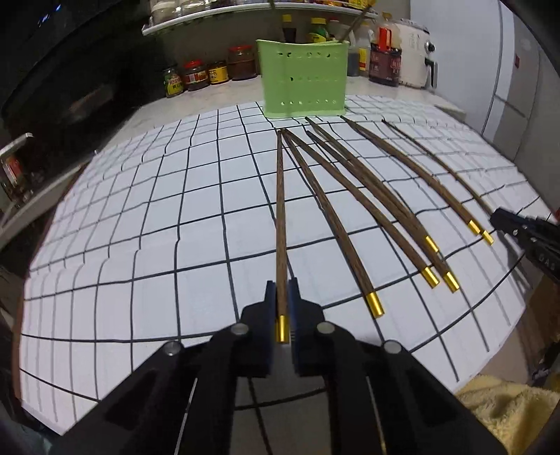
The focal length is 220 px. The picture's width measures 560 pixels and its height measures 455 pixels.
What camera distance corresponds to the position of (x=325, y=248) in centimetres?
15.0

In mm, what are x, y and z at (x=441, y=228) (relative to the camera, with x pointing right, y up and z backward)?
(146, 7, -153)

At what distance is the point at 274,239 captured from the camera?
0.157 metres

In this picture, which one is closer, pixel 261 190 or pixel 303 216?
pixel 303 216

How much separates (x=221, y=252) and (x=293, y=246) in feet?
0.172

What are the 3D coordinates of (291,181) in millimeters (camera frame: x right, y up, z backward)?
(11, 51, -200)

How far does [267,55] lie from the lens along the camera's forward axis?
0.229 metres

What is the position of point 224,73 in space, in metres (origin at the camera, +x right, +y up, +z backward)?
(-0.194, 0.572, -0.584)

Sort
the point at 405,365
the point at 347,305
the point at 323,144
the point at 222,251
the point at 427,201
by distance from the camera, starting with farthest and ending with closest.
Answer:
the point at 323,144 > the point at 427,201 > the point at 222,251 > the point at 347,305 > the point at 405,365

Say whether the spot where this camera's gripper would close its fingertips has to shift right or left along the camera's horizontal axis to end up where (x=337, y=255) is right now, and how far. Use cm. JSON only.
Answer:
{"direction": "right", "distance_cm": 4.0}

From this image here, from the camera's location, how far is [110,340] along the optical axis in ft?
0.347

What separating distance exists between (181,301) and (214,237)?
5.6cm

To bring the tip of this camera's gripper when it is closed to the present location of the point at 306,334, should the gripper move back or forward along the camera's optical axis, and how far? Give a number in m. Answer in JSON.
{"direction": "back", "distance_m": 0.051}

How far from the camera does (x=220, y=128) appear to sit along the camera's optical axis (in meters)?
0.296

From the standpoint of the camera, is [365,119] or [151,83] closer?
[365,119]

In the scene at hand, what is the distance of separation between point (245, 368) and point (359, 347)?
4.1 centimetres

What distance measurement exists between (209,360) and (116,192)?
0.262 meters

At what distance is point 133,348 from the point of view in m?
0.105

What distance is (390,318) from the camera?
11.5 cm

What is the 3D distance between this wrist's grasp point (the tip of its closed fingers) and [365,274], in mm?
58

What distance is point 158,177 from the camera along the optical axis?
0.223 meters

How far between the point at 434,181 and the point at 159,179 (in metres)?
0.316

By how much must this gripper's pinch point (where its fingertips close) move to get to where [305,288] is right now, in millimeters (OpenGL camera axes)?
(17, 2, -1)

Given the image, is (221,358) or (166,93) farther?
(166,93)

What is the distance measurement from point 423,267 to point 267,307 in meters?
0.115

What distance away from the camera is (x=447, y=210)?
0.166 m

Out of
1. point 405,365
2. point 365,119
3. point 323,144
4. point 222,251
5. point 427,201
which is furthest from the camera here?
point 365,119
